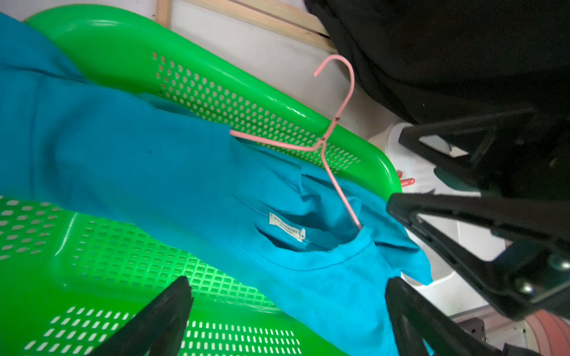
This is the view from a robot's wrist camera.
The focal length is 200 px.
Input: how much to nudge the hand left or right for the basket at x=84, y=268
Round it.
Output: left by 0.20 meters
Input: If the hand keeps moving straight where it points, how far until the fingertips are level with the basket at x=84, y=268? Round it.
Output: 0.07 meters
